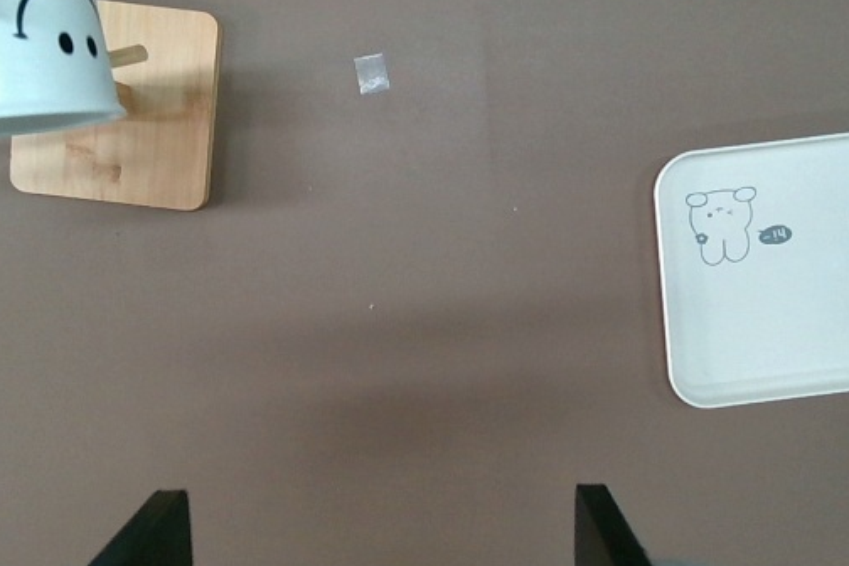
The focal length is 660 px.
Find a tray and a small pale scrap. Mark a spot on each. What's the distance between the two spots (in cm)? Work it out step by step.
Tray: pixel (811, 251), depth ≈ 55.3 cm
Small pale scrap: pixel (373, 74), depth ≈ 53.4 cm
Gap in the image plane ≈ 39.9 cm
Depth gap = 55.3 - 53.4 = 1.9 cm
Straight-line distance = sqrt(gap in the image plane^2 + depth gap^2) = sqrt(39.9^2 + 1.9^2) = 39.9 cm
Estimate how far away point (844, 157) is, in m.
0.54
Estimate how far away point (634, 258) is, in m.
0.55
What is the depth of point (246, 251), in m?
0.55
